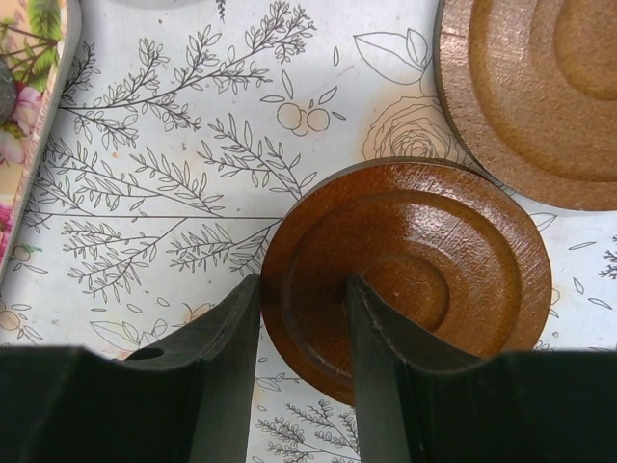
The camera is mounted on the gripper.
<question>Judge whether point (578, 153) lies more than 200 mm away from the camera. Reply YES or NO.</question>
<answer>NO.</answer>
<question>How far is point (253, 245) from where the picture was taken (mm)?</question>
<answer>Approximately 156 mm.</answer>
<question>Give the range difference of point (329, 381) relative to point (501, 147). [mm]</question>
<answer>Approximately 44 mm.</answer>
